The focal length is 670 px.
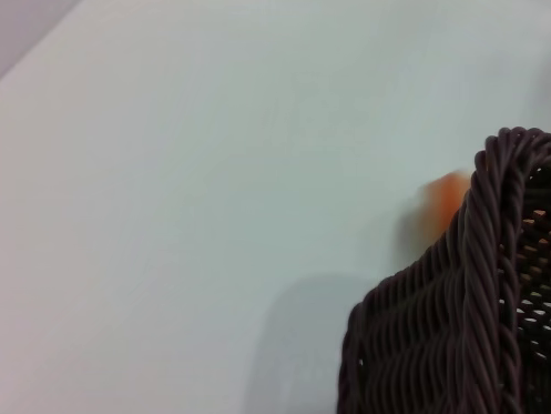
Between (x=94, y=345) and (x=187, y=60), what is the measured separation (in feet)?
0.575

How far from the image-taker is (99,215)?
1.134 feet

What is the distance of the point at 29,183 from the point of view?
0.345 metres

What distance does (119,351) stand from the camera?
0.319m

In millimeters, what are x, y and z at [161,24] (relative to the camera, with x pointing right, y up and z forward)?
(-69, 110, 408)

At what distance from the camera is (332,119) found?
1.336ft

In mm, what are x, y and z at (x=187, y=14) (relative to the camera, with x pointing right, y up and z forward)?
(-54, 118, 416)

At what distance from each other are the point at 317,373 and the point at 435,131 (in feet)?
0.575

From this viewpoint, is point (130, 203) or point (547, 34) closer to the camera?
point (130, 203)

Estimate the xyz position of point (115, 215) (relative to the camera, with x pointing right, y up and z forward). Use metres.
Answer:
(-0.081, -0.004, 0.348)

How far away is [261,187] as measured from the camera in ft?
1.229

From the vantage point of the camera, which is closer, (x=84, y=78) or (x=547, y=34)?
(x=84, y=78)

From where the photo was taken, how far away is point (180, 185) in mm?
363

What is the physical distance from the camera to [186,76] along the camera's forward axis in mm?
396

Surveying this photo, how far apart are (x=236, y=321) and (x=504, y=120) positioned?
9.07 inches

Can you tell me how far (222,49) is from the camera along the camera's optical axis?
41.1cm

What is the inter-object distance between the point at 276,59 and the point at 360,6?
8.2 centimetres

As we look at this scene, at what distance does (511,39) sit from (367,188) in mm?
180

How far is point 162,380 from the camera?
0.318 metres

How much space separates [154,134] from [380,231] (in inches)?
5.40

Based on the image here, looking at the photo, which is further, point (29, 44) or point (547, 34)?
point (547, 34)
